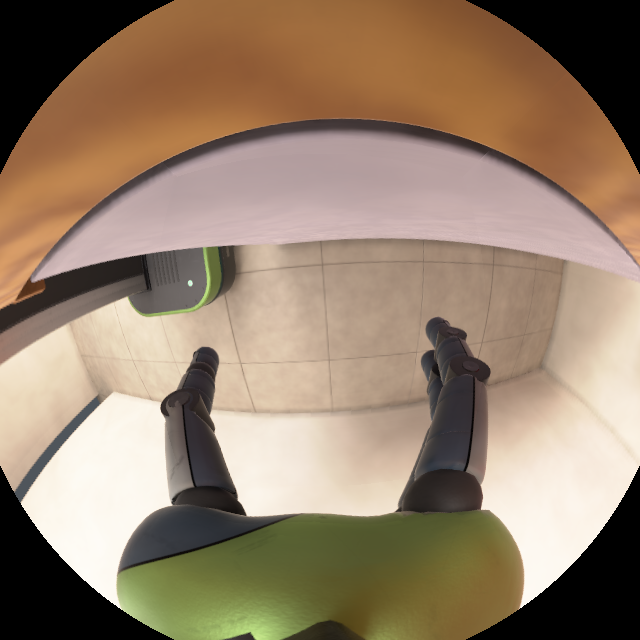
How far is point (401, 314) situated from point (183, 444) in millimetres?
970

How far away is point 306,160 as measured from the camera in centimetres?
4.0

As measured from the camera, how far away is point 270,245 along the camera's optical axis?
82.5cm

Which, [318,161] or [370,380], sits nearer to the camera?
[318,161]

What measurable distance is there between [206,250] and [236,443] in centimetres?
92.3

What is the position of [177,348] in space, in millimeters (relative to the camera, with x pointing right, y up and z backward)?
(-805, -161, -1002)

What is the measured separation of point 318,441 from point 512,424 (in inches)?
43.46

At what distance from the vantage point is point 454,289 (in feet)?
2.87

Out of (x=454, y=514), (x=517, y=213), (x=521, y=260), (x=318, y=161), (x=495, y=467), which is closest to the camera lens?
(x=454, y=514)

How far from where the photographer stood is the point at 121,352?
103.5 cm

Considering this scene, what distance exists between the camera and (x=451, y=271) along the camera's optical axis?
2.776 feet

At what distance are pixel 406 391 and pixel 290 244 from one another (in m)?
0.97

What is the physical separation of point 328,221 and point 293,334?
0.81 m

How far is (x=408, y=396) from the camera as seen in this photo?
1.09 metres

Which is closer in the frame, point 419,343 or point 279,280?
point 279,280

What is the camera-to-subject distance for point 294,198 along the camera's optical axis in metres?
0.08

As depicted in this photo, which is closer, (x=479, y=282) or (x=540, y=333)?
(x=479, y=282)

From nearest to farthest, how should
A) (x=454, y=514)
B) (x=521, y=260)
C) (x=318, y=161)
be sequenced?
1. (x=454, y=514)
2. (x=318, y=161)
3. (x=521, y=260)

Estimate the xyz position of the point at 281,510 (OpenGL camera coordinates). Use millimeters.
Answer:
(-149, -739, -577)

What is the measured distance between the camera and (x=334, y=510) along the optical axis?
1.882ft

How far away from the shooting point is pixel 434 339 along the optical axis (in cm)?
10.3

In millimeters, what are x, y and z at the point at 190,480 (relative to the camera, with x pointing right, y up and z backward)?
(-35, -44, -38)

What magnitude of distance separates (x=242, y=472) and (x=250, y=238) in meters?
0.97
